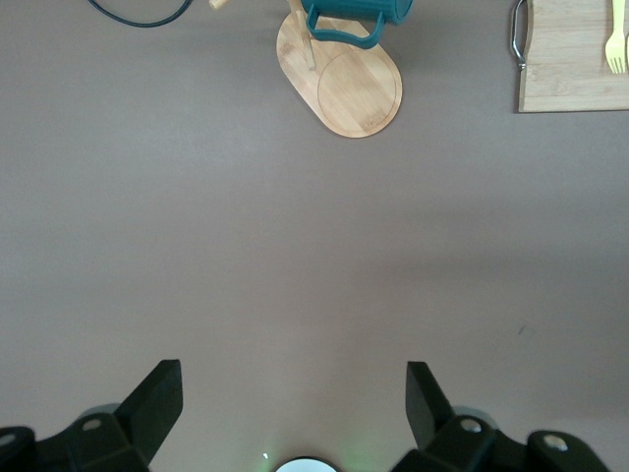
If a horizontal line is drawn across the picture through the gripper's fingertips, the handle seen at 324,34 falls above it.
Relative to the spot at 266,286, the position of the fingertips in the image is lower.
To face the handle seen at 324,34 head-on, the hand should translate 0.7 inches right and 9.5 inches up.
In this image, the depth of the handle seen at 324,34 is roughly 14.4 inches.
